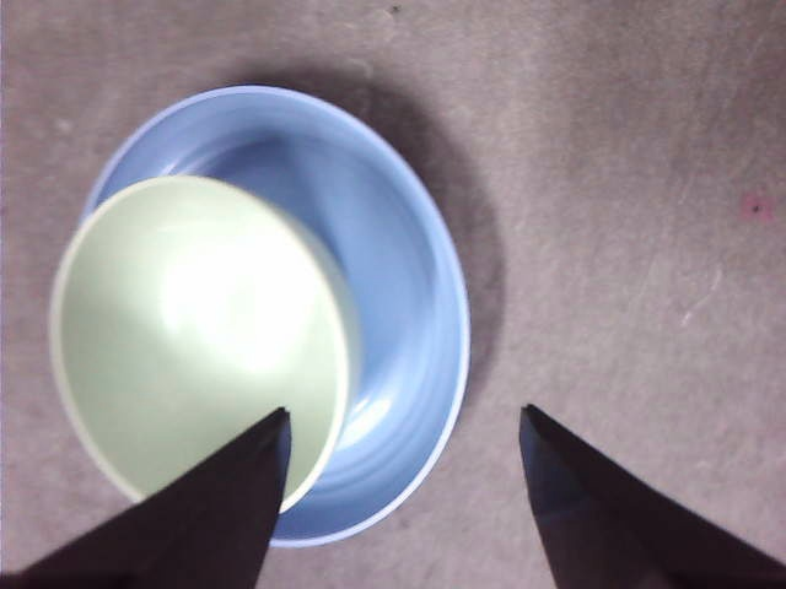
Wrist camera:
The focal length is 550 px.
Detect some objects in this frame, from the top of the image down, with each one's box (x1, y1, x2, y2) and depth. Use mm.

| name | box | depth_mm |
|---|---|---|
| blue bowl | [85, 86, 469, 546] | 243 |
| light green bowl | [50, 175, 359, 512] | 279 |

